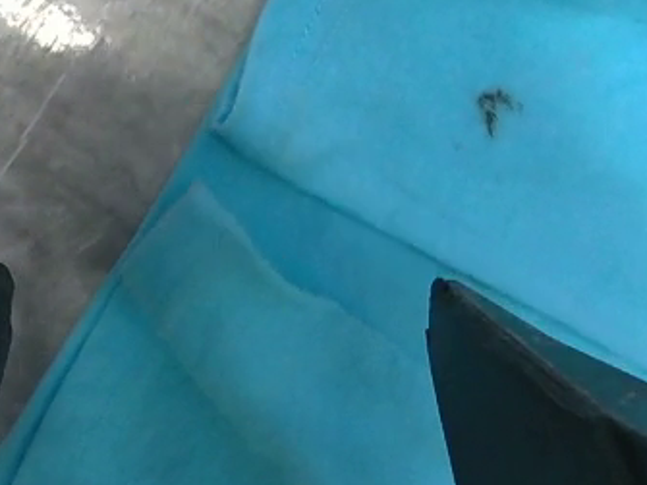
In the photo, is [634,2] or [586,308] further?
[586,308]

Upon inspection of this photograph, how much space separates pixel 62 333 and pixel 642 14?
0.549 feet

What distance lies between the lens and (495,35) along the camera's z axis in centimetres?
19.1

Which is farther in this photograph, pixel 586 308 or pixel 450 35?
pixel 586 308

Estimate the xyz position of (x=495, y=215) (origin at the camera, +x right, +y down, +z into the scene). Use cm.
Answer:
(4.4, -0.7, 20.3)

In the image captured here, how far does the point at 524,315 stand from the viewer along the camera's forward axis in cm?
21.2

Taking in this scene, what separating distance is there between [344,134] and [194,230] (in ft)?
0.142

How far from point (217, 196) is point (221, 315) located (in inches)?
1.15

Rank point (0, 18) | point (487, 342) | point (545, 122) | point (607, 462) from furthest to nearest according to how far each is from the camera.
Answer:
point (545, 122), point (0, 18), point (487, 342), point (607, 462)

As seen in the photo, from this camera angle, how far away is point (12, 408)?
174mm

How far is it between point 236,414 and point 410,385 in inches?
1.87

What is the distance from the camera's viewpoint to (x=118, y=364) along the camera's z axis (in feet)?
0.584

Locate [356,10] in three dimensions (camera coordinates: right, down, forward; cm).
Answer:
(0.8, -5.5, 17.8)

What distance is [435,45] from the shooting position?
0.614 feet

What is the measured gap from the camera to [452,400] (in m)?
0.136

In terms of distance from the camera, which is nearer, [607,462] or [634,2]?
[607,462]

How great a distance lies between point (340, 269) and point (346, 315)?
1.2 cm

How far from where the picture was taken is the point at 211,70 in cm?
17.5

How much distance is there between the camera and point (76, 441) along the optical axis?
0.178 metres

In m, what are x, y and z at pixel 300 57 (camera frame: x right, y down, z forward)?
(-0.006, -0.043, 0.175)

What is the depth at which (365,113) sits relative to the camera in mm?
185

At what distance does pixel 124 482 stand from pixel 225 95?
97 millimetres

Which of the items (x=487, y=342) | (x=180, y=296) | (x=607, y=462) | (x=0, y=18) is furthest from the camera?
(x=180, y=296)
